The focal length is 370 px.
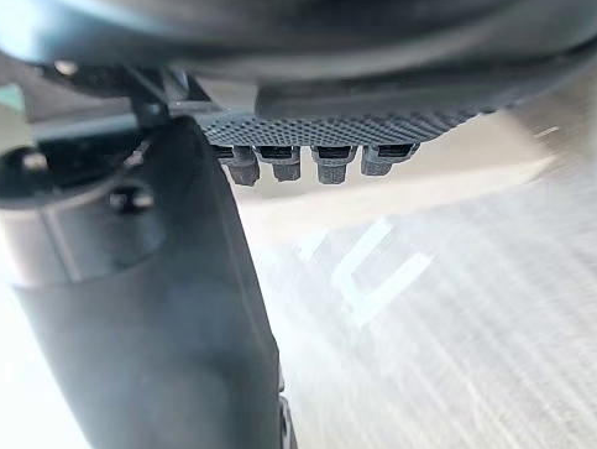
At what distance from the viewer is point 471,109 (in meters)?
0.067

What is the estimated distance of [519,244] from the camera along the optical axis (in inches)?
23.82

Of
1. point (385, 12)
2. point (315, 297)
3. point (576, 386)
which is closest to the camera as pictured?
point (385, 12)

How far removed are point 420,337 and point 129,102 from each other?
0.829 metres

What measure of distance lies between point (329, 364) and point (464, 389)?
0.412 meters

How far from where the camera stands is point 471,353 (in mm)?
700

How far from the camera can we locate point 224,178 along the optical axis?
0.207 ft

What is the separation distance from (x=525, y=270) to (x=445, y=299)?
16.5 cm

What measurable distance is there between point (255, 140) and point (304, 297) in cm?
102.4

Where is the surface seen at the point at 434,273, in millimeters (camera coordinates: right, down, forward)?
(272, 100, 738)

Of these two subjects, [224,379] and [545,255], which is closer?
[224,379]

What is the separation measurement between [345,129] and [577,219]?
1.978ft

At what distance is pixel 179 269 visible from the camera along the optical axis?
0.052 metres

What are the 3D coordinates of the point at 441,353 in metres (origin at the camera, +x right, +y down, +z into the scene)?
(0.296, 0.267, 0.751)

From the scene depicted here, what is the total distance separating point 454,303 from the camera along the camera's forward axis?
71.2cm

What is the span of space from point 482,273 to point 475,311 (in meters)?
0.075

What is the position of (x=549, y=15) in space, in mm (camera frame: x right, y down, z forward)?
(34, -28, 51)

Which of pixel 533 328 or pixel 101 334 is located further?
pixel 533 328

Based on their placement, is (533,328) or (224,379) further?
(533,328)

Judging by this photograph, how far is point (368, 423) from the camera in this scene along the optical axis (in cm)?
95.5

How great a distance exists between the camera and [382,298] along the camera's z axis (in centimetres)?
85.3

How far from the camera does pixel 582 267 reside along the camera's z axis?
1.775 feet

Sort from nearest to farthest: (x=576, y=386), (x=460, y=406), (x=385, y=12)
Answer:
(x=385, y=12) → (x=576, y=386) → (x=460, y=406)
